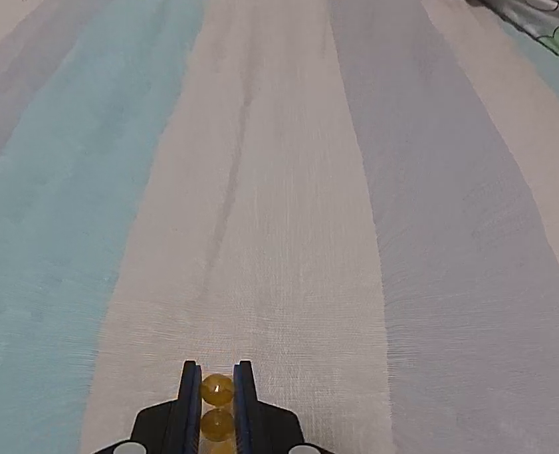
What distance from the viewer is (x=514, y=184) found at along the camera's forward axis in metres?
0.29

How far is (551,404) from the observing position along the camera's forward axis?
182mm

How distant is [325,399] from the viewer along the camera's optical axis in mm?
182

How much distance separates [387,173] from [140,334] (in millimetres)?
194

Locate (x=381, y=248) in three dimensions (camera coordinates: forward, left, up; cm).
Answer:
(23.8, -6.1, -1.2)

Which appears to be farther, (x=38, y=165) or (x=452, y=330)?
(x=38, y=165)

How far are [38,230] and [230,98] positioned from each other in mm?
184

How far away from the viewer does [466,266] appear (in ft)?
0.77

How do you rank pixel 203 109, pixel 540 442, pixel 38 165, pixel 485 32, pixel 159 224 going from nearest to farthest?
1. pixel 540 442
2. pixel 159 224
3. pixel 38 165
4. pixel 203 109
5. pixel 485 32

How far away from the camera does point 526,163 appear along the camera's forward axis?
0.31 metres

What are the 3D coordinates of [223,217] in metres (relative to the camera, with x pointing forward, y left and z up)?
(0.247, 0.034, 0.006)

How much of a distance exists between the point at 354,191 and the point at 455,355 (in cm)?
12.3

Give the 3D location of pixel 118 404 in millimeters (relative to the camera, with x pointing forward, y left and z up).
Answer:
(172, 76, -85)

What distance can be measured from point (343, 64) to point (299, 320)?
274mm

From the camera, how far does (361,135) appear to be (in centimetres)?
30.7

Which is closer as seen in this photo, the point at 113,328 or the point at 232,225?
the point at 113,328

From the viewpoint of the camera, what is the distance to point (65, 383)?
6.88 inches

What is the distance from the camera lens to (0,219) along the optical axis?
0.24 m

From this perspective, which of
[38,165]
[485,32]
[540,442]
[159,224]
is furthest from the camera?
[485,32]

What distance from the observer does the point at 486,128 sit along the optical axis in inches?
13.09

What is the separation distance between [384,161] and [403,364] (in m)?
0.15

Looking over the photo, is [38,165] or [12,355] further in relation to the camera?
[38,165]

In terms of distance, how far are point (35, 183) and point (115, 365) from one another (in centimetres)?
16.1
